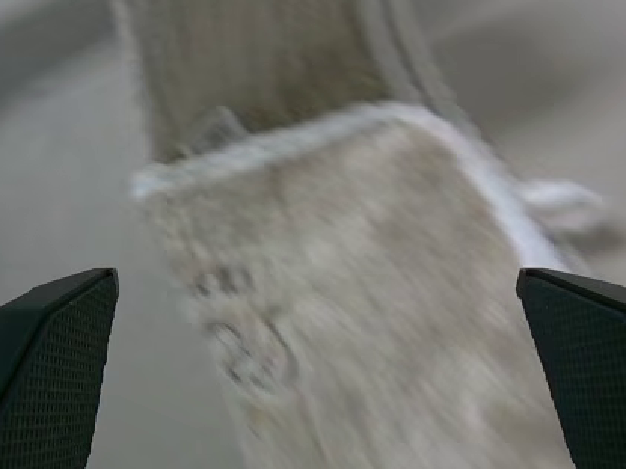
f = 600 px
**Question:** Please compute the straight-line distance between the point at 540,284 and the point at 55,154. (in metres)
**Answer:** roughly 0.226 metres

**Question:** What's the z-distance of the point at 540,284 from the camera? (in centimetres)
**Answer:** roughly 10.2 centimetres

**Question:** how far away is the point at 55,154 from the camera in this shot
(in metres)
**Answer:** roughly 0.261 metres

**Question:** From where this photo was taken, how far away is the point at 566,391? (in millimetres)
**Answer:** roughly 95 millimetres

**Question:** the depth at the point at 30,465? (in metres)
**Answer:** roughly 0.065 metres

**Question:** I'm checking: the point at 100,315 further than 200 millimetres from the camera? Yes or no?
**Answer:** no

